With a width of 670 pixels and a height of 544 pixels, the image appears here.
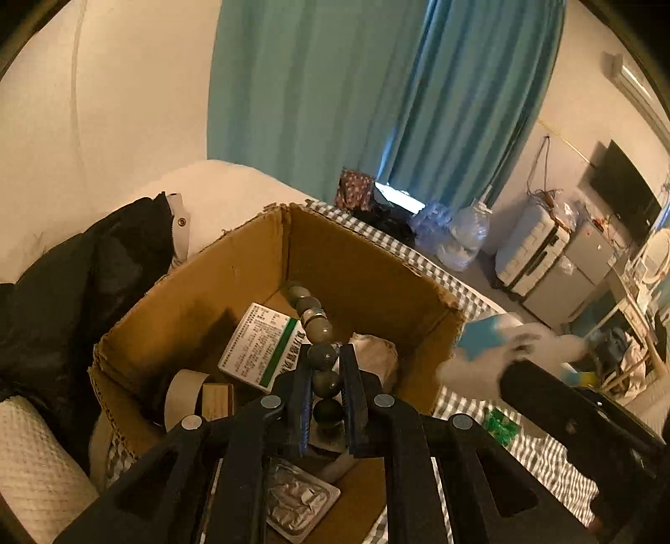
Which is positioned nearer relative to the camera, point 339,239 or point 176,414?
point 176,414

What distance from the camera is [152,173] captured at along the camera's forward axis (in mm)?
449

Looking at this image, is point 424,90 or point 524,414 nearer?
point 524,414

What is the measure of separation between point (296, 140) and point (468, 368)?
101.0cm

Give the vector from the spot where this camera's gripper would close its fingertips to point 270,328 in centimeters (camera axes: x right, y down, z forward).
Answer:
(-5.0, 0.4, 9.9)

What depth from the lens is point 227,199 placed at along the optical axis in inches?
18.48

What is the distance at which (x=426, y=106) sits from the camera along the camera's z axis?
56.66 inches

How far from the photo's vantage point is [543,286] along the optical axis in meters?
1.239

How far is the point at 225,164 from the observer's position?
1.866 ft

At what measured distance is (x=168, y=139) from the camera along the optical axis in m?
0.436

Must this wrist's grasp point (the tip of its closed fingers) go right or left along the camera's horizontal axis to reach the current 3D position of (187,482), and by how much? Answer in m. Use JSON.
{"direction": "left", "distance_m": 0.032}

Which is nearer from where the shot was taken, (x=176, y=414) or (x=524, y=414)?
(x=524, y=414)

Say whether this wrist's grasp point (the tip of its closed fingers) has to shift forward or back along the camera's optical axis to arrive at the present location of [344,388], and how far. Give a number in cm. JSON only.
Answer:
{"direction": "back", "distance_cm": 4.2}

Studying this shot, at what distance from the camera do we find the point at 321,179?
1.214 metres

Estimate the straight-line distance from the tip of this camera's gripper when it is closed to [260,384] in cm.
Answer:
10.2

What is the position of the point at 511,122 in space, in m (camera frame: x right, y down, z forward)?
(1.279, -1.123, 1.149)

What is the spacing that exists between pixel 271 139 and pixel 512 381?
37.02 inches

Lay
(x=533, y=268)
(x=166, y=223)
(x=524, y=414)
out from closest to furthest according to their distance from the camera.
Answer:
(x=524, y=414) → (x=166, y=223) → (x=533, y=268)

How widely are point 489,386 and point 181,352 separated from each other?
0.261m

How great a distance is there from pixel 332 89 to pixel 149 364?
3.642 feet

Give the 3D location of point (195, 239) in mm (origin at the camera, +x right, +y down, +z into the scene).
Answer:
(-212, -75, 380)

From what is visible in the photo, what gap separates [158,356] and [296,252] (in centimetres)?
19.8

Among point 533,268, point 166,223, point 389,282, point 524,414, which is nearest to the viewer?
point 524,414

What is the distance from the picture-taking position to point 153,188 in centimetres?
45.3

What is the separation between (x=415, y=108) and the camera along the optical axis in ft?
4.859

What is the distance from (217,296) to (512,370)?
25.3cm

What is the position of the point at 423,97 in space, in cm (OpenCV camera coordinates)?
(71.8, -136.9, 140.0)
